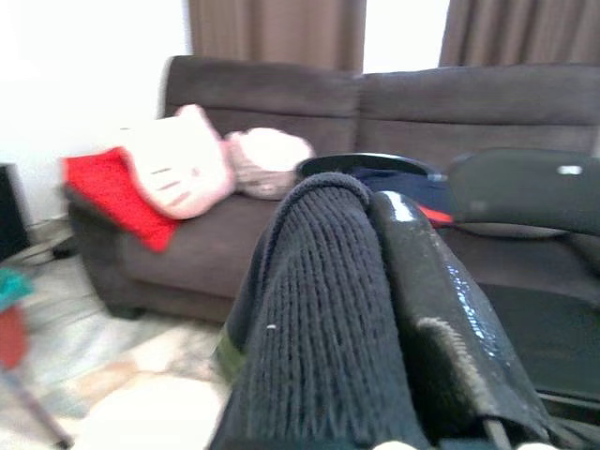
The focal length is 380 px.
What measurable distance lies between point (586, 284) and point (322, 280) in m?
1.130

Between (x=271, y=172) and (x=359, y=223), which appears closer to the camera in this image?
(x=359, y=223)

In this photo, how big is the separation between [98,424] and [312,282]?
3.891 ft

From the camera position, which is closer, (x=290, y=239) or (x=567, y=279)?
(x=290, y=239)

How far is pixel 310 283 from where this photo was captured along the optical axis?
0.060m

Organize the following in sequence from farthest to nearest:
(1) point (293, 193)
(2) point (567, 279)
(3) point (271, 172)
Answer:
1. (3) point (271, 172)
2. (2) point (567, 279)
3. (1) point (293, 193)

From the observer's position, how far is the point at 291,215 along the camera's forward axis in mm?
76

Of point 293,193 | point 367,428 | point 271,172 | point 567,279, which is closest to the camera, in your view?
point 367,428

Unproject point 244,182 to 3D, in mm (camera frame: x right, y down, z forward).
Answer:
(-188, -122, 1275)

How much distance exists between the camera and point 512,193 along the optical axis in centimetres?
88.8

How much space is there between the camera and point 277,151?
49.32 inches

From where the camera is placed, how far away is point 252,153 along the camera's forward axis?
1.246 meters

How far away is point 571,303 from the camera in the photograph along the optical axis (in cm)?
89.1

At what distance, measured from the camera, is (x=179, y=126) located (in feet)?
3.845

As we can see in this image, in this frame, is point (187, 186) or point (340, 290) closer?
point (340, 290)

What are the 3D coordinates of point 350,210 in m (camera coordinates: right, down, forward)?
(0.009, -0.002, 0.073)

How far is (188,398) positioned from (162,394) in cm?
7.9

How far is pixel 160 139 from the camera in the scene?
3.595 ft

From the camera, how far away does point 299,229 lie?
0.232 ft

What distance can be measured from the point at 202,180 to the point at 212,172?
2.08 inches

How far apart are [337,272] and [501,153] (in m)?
0.979

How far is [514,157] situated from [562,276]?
12.99 inches

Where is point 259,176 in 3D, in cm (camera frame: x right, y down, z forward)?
(-13.5, -13.8, 124.6)
